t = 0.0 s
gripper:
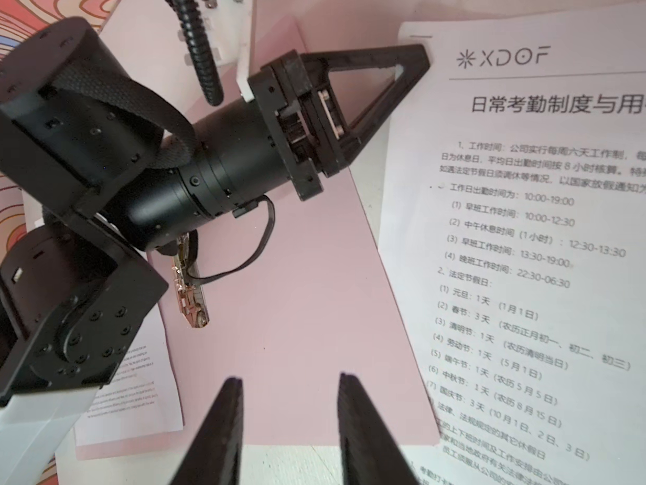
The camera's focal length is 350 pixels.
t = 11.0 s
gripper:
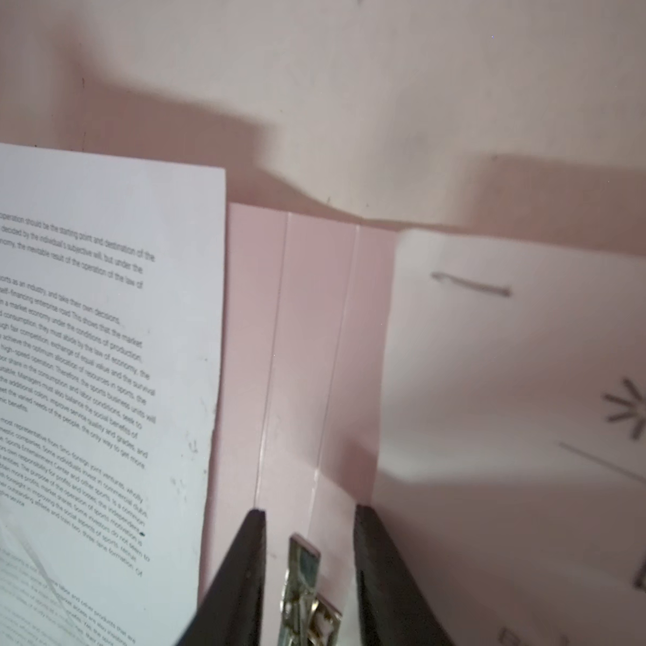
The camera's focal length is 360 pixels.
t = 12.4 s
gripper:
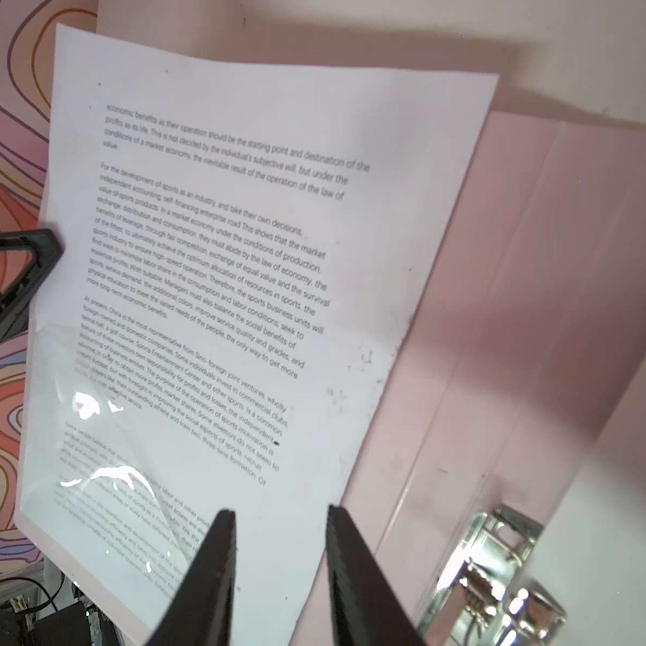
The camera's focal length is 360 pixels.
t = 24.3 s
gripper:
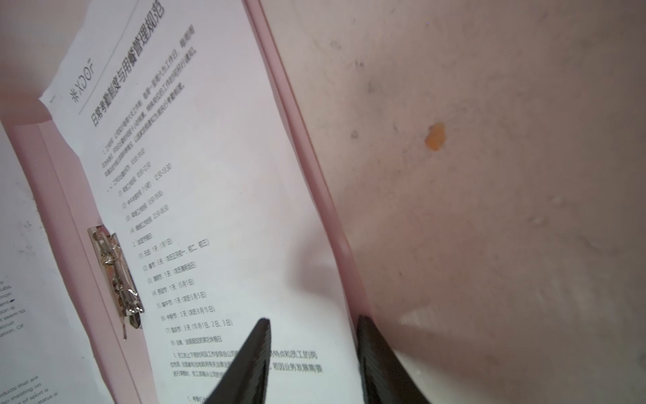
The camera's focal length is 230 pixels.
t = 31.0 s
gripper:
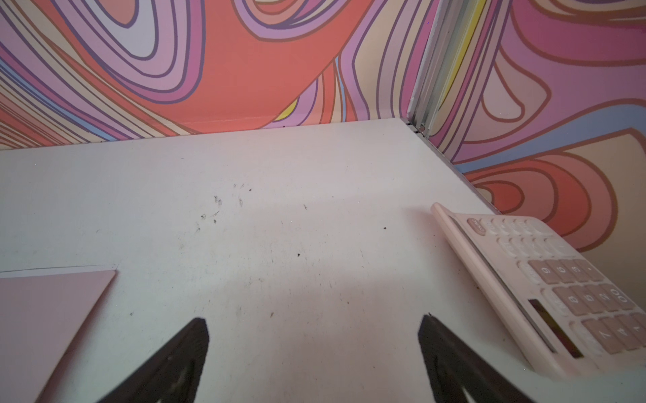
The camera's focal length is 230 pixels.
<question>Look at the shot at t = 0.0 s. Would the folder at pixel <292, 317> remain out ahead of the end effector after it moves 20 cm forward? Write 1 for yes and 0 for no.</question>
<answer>0</answer>
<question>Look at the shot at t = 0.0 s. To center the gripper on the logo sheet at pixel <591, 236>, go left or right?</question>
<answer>Right.</answer>
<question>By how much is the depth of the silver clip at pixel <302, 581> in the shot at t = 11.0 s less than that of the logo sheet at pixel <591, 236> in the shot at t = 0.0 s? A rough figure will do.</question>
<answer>6 cm.</answer>
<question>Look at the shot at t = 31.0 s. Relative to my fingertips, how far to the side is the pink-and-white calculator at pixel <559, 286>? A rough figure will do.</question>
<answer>18 cm to the right.</answer>
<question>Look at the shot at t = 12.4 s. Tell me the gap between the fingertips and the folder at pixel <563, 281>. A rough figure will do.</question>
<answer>10 cm.</answer>
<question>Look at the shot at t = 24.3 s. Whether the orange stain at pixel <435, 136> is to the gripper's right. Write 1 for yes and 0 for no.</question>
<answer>1</answer>
